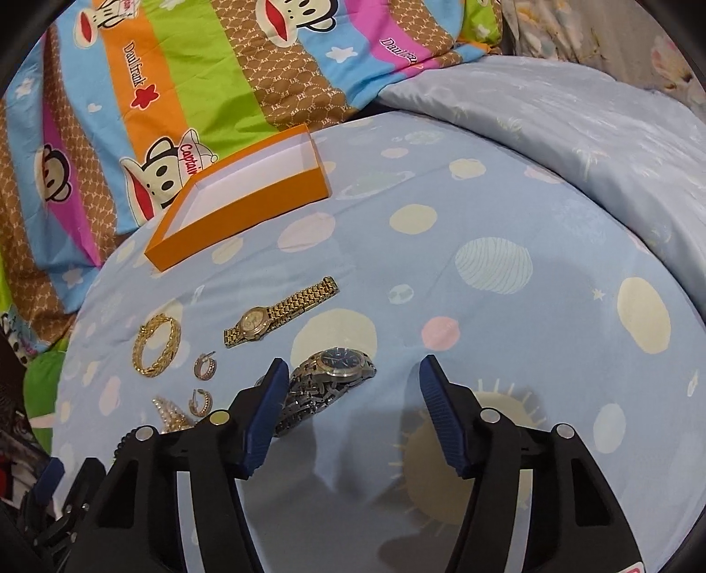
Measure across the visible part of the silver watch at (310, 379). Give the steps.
True size ≈ 2.4 cm
Opposite edges: (300, 364), (328, 405)
Apparent size = √((328 − 300)² + (405 − 364)²) = 50 px
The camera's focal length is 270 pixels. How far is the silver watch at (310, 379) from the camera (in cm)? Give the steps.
Distance = focal length × true size / apparent size = 270 × 2.4 / 50 = 13.0 cm
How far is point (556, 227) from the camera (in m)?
0.148
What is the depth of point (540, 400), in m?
0.095
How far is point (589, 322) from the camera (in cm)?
10.5
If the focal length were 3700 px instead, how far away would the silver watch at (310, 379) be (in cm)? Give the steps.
Distance = focal length × true size / apparent size = 3700 × 2.4 / 50 = 177.6 cm
